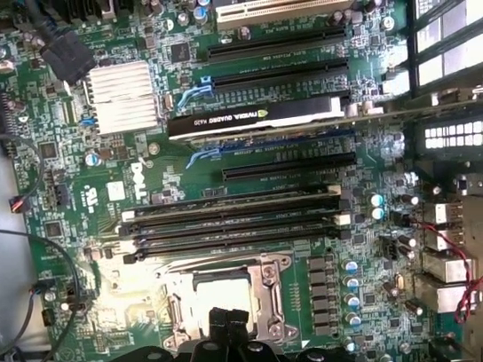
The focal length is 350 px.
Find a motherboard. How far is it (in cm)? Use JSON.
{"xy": [184, 212], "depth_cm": 22.3}
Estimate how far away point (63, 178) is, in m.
0.260
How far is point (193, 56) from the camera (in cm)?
24.0
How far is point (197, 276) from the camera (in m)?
0.260
